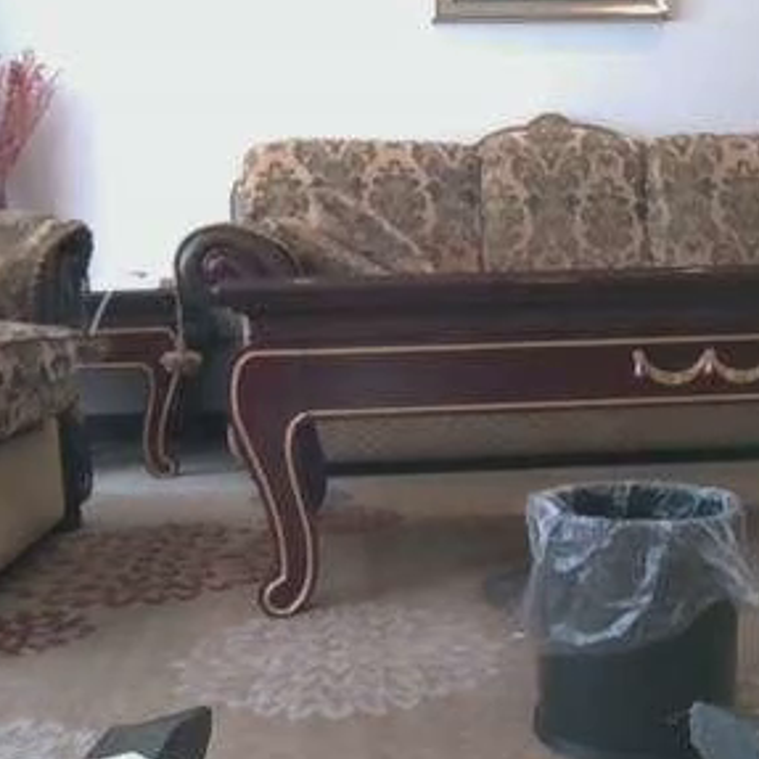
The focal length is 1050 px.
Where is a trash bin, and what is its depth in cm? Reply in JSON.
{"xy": [641, 577], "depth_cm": 103.6}
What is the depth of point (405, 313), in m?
1.532
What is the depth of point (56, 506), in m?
2.083
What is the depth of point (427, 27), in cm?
343.0
